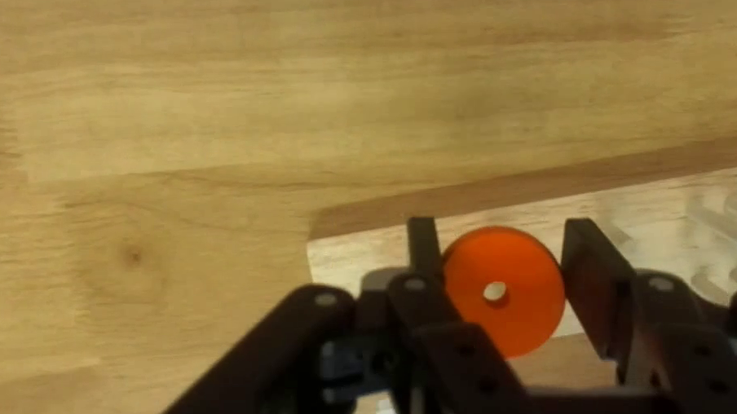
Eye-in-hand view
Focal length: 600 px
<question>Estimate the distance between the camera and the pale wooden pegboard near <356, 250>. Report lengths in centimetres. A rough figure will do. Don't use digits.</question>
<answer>twenty-three centimetres</answer>
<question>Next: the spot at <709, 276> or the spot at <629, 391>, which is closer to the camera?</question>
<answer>the spot at <629, 391></answer>
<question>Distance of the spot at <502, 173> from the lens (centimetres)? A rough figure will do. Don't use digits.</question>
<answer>twenty-three centimetres</answer>
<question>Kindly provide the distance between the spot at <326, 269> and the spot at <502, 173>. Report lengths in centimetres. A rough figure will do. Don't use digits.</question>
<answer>eight centimetres</answer>
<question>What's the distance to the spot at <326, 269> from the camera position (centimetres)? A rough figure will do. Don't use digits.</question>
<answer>twenty-three centimetres</answer>
